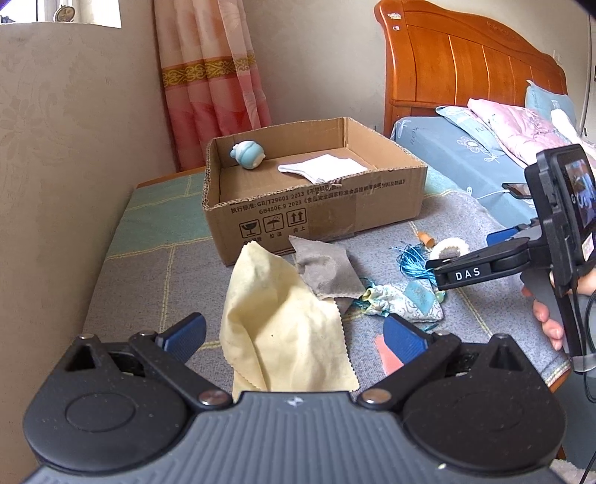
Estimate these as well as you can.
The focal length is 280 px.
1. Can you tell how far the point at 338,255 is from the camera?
Roughly 24.5 centimeters.
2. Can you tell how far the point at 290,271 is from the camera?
Roughly 26.1 centimeters.
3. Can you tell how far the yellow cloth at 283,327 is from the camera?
Roughly 21.8 centimeters.
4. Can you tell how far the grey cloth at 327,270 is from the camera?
Roughly 24.0 centimeters.
